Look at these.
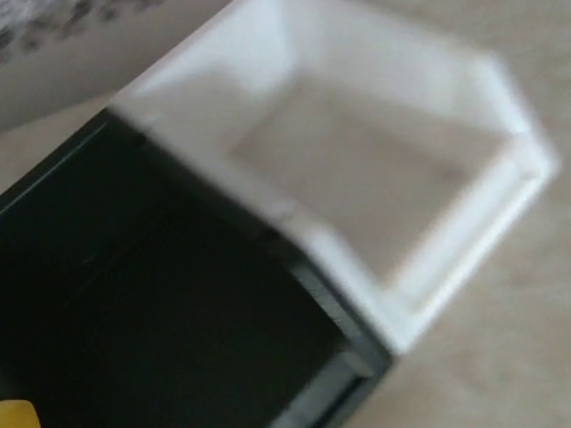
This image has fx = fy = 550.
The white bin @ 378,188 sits 31.1 centimetres from the camera.
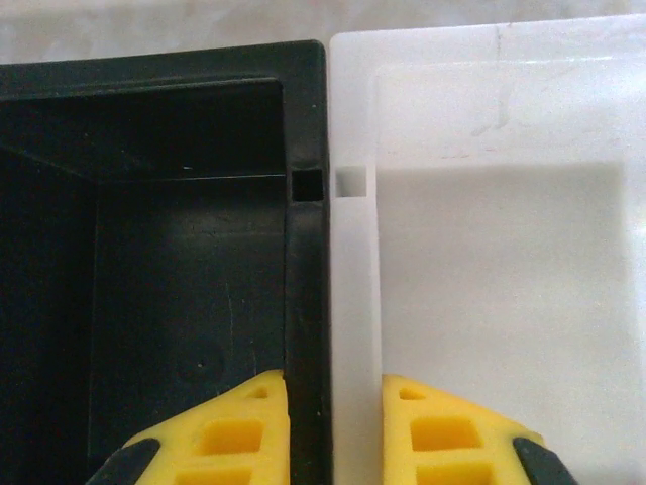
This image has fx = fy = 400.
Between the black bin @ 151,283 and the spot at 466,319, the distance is 12.9 centimetres.
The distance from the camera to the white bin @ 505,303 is 15.3 centimetres.
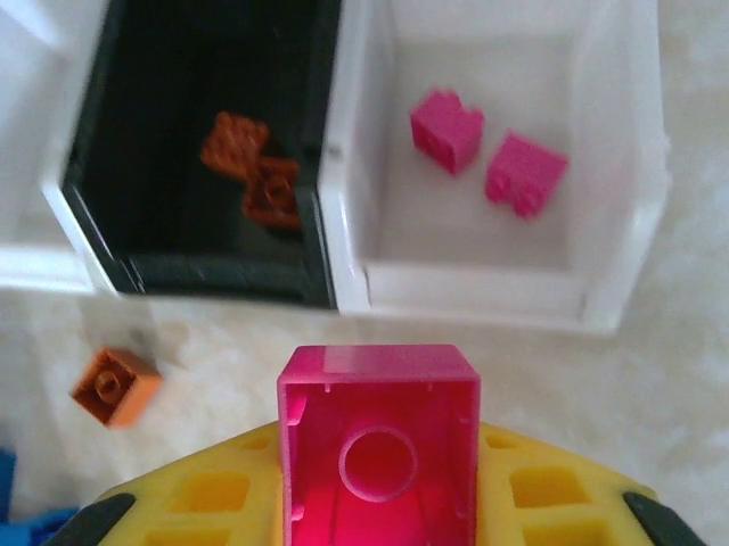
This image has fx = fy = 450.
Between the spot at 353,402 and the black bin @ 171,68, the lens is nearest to the spot at 353,402.
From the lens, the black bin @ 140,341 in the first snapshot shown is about 29.2 centimetres away.
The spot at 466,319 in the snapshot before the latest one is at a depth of 15.4 centimetres.
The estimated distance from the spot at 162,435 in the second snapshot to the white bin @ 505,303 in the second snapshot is 13.2 centimetres.
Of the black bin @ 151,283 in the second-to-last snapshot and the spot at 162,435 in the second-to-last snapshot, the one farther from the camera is the black bin @ 151,283 in the second-to-last snapshot.
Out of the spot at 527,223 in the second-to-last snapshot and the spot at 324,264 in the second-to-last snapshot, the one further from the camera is the spot at 527,223 in the second-to-last snapshot.
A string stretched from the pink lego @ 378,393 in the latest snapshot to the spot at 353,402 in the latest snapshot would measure 0.4 centimetres.
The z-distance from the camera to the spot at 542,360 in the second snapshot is 15.0 centimetres.
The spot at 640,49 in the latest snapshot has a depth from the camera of 16.0 centimetres.
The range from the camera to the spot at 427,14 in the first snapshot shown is 37.9 centimetres.
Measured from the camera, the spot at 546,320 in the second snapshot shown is 15.1 centimetres away.
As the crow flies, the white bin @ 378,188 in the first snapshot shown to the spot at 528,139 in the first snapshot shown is 8.7 centimetres.
